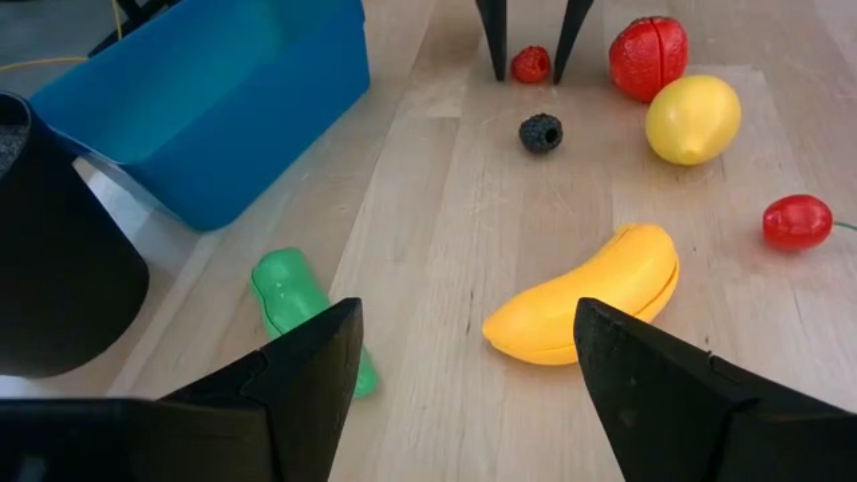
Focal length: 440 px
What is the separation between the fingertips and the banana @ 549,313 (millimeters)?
71 mm
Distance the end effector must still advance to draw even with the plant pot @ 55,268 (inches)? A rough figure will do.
3 in
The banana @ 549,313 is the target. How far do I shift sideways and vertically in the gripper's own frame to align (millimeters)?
right: 36 mm and down: 28 mm
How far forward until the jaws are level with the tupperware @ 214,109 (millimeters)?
135 mm
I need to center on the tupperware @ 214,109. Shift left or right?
left
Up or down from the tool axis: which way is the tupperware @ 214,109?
up
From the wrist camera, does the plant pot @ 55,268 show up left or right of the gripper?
left
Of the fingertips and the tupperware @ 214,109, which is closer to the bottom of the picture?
the fingertips
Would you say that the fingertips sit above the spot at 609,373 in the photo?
yes
